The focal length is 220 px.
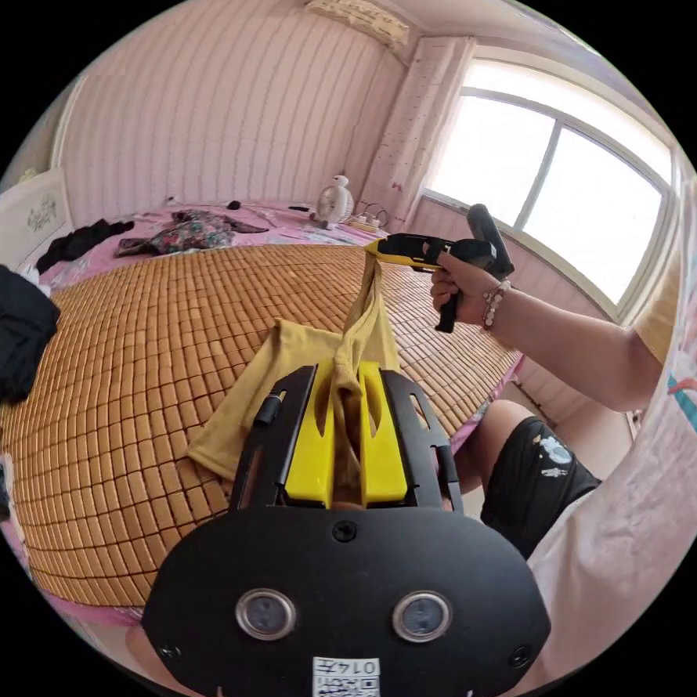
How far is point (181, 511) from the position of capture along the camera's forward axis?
0.16m

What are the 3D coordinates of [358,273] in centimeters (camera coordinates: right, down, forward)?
(3.4, -26.9, 76.9)

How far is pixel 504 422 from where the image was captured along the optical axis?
1.285ft

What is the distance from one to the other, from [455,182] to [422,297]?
5.462 ft

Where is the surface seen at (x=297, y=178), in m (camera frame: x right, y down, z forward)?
(-0.452, -1.496, 1.592)

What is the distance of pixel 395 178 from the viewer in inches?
65.50

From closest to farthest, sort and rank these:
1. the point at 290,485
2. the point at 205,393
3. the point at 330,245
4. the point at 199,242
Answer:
the point at 290,485
the point at 205,393
the point at 199,242
the point at 330,245

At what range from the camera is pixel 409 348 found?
20.19 inches

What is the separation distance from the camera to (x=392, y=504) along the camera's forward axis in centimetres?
5.8

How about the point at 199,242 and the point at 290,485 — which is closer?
the point at 290,485

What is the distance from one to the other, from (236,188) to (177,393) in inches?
72.97

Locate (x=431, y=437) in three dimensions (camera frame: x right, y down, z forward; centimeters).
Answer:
(3.2, 3.4, 7.6)

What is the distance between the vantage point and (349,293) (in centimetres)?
63.8

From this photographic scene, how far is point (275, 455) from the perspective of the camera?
2.69 inches

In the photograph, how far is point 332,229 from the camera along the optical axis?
46.58 inches

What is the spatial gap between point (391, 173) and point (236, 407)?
7.495 feet

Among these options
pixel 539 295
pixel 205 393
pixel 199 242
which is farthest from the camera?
pixel 539 295

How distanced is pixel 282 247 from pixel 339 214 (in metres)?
0.52

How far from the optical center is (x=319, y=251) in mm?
842

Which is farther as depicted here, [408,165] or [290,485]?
[408,165]

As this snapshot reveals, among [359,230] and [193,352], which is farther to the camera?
[359,230]

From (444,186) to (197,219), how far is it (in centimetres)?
200.8

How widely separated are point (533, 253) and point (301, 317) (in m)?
1.71
